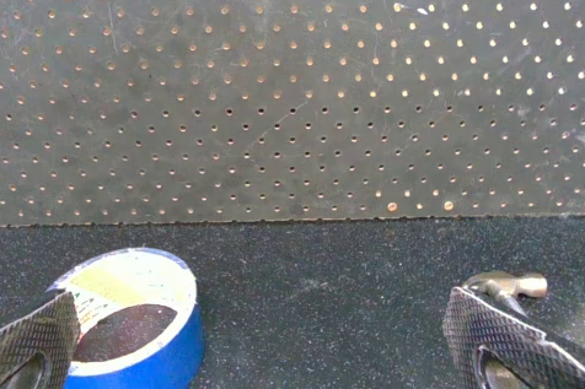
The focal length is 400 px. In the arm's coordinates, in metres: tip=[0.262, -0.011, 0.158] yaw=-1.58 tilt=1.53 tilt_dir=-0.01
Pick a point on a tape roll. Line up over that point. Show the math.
Tape roll: pixel (150, 345)
Going straight down, the gripper lands: below the image
Error right in the image ≈ -0.060 m
Error up in the image ≈ 0.062 m
Image right, in the arm's axes = (cos(yaw), sin(yaw)) = (cos(-1.58), sin(-1.58)) = (-0.009, -1.000)
Image up, in the arm's axes = (-sin(yaw), cos(yaw)) = (1.000, -0.009)
Move = error right · image right + error up · image up = -0.060 · (-0.009, -1.000) + 0.062 · (1.000, -0.009) = (0.063, 0.059) m
Target = tip + move = (0.262, -0.011) + (0.063, 0.059) = (0.325, 0.048) m
Length of the move = √(0.063² + 0.059²) = 0.086 m
Already lined up (within 0.02 m)? 0.086 ≥ 0.02, so no
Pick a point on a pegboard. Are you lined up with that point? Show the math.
Pegboard: pixel (311, 82)
Going straight down, the gripper lands: below the image
Error right in the image ≈ 0.034 m
Error up in the image ≈ 0.236 m
Image right, in the arm's axes = (cos(yaw), sin(yaw)) = (cos(-1.58), sin(-1.58)) = (-0.009, -1.000)
Image up, in the arm's axes = (-sin(yaw), cos(yaw)) = (1.000, -0.009)
Move = error right · image right + error up · image up = 0.034 · (-0.009, -1.000) + 0.236 · (1.000, -0.009) = (0.236, -0.036) m
Target = tip + move = (0.262, -0.011) + (0.236, -0.036) = (0.498, -0.047) m
Length of the move = √(0.236² + (-0.036)²) = 0.239 m
Lined up (within 0.02 m)? 0.239 ≥ 0.02, so no
